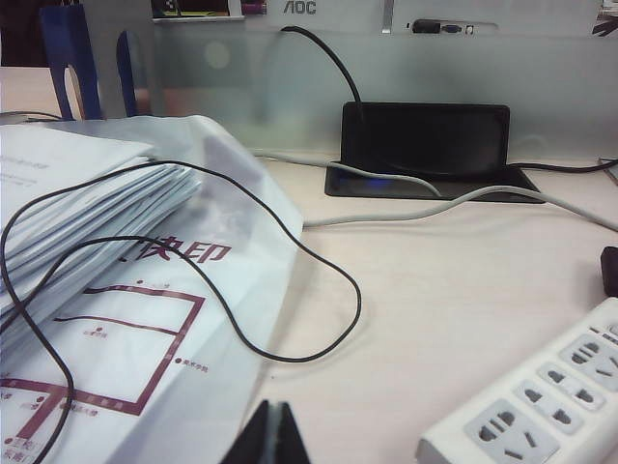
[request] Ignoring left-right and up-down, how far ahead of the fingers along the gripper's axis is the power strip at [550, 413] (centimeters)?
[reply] 9 cm.
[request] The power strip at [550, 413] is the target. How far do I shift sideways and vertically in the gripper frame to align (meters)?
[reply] 0.13 m right, 0.12 m down.
